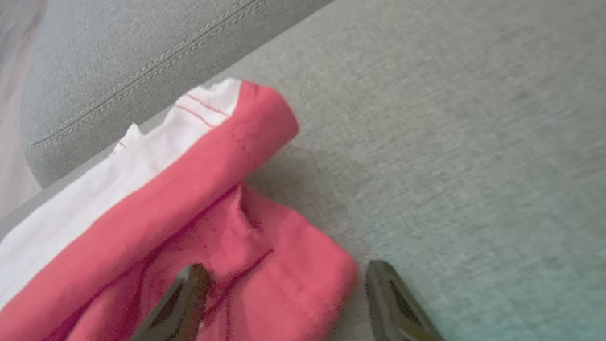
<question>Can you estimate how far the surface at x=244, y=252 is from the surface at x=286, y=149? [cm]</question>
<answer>Approx. 5.1 cm.</answer>
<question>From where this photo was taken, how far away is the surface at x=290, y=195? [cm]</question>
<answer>Approx. 13.4 cm.</answer>
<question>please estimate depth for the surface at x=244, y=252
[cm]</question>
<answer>Approx. 11.2 cm.</answer>
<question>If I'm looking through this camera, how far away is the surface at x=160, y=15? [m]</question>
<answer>Approx. 0.357 m.</answer>
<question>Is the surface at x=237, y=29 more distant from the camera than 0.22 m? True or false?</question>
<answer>True.</answer>
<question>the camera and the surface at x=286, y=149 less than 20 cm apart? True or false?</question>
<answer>True.</answer>
